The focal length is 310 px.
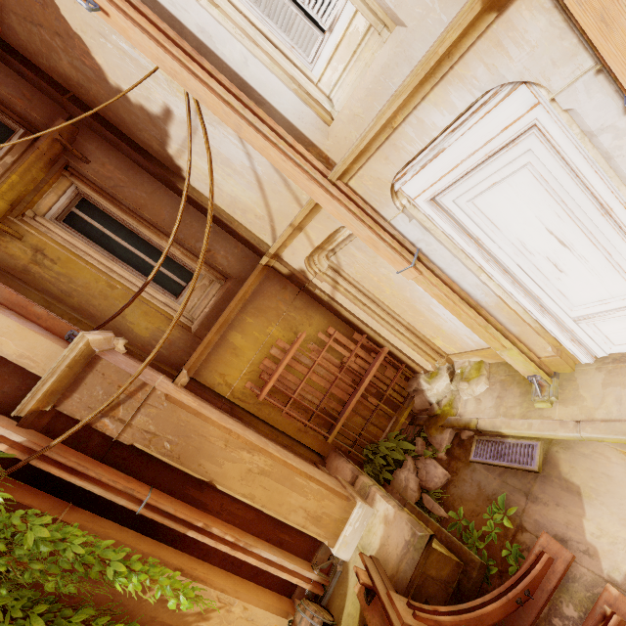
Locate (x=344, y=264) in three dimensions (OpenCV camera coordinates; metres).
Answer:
(0.57, -0.87, 5.63)

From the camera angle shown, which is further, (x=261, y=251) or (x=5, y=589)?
(x=261, y=251)

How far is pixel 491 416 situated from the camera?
532 cm

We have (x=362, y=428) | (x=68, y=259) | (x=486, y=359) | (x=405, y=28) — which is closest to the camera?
(x=405, y=28)

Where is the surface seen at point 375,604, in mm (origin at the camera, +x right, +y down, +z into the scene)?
(684, 3214, 3445)

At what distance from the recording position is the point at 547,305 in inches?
165

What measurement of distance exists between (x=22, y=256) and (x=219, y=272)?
9.86 feet

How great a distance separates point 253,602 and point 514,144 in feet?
19.5

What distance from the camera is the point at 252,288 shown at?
5754 mm

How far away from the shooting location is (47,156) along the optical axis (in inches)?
191

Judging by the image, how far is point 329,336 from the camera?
625 centimetres

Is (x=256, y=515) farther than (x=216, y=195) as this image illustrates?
No

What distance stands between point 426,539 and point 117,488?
3.64 meters

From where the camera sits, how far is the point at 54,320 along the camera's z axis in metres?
3.70

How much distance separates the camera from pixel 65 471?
3.39m

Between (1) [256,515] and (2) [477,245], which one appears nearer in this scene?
(2) [477,245]

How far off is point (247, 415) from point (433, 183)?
4.81 m

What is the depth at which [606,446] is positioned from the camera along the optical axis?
12.9ft

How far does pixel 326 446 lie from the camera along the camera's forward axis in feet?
20.6

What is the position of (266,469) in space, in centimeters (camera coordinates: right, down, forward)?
(-61, 205, 409)

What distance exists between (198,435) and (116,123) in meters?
5.03

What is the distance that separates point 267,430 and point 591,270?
532 cm

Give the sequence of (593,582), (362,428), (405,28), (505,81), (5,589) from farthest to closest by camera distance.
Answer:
(362,428), (593,582), (5,589), (405,28), (505,81)
